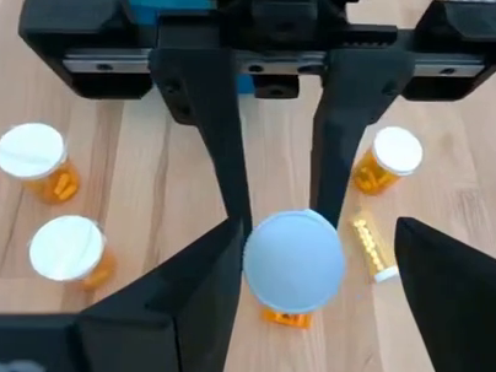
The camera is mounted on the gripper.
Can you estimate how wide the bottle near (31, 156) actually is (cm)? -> 4.2cm
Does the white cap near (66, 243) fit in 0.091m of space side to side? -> yes
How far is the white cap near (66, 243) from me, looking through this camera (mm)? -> 267mm
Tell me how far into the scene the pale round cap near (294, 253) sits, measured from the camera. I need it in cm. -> 10.3cm
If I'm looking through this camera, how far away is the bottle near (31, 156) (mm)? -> 288mm
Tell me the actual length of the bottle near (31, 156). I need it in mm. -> 71mm
